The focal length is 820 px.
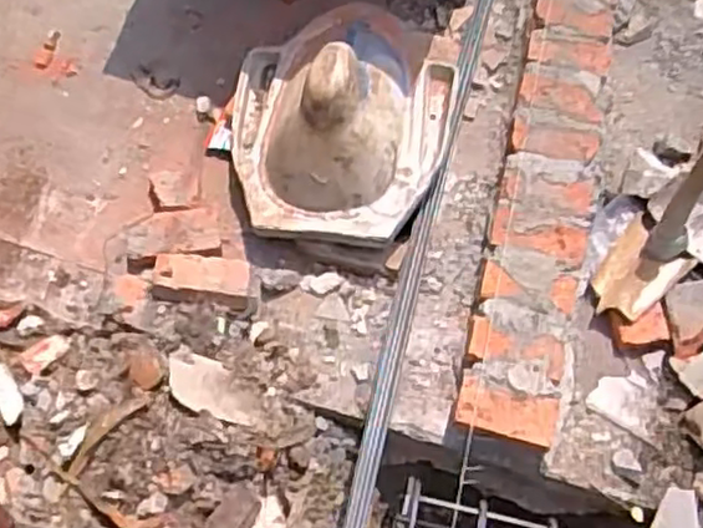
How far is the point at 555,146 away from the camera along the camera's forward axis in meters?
1.49

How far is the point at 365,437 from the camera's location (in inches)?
53.74

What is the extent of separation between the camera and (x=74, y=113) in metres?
1.56

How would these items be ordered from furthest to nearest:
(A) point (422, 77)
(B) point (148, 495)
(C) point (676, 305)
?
1. (A) point (422, 77)
2. (C) point (676, 305)
3. (B) point (148, 495)

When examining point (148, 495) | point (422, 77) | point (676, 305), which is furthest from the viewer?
point (422, 77)

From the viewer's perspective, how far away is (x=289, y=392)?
1.35 meters

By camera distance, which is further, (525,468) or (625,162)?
(625,162)

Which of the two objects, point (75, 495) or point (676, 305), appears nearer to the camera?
point (75, 495)

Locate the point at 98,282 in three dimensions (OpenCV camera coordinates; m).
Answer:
(-0.437, 0.031, 1.416)

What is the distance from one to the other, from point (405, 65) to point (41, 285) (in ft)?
2.52

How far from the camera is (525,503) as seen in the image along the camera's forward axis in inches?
55.53

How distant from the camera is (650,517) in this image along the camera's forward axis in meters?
1.32

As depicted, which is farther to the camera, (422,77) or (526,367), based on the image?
(422,77)

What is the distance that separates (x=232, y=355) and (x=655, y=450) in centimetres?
69.8

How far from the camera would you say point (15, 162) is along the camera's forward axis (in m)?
1.51

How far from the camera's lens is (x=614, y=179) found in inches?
59.64

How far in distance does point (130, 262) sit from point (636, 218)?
0.90 metres

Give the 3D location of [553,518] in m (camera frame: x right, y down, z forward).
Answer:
(0.343, 0.433, 1.413)

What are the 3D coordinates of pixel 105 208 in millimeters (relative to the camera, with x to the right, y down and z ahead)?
(-449, -101, 1489)

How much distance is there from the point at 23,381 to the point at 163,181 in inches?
16.32

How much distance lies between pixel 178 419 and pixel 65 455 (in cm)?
17.2

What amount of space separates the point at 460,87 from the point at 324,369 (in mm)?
580

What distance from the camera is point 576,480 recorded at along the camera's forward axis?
131.6cm
